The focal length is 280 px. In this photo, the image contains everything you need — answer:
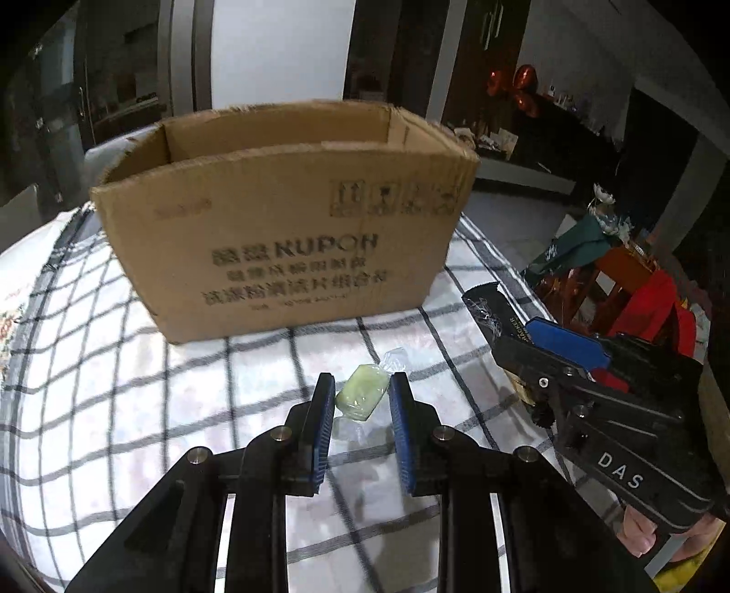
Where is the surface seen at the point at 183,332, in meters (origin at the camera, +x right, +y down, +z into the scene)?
(-0.142, 0.018, 0.190)

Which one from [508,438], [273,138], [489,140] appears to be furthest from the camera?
[489,140]

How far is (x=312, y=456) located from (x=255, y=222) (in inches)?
4.67

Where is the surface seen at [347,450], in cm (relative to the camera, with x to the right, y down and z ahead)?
(-1.0, 9.4, 17.3)

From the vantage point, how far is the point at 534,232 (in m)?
1.947

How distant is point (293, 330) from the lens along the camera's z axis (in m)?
0.228

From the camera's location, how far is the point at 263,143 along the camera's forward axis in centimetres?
21.9

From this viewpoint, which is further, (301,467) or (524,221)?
(524,221)

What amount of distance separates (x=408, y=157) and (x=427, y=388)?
0.164 meters

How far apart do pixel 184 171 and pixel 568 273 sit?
51.0 cm

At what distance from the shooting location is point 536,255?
1.727 m

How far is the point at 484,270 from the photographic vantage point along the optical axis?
0.312m

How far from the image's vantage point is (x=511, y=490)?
0.060 metres

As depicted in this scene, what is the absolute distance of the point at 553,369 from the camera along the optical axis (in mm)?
101

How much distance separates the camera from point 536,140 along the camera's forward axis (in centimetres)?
201.0

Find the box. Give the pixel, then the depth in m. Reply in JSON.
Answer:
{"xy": [283, 219], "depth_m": 0.142}

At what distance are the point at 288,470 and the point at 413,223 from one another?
15.3 centimetres

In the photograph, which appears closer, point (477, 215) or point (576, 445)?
point (576, 445)
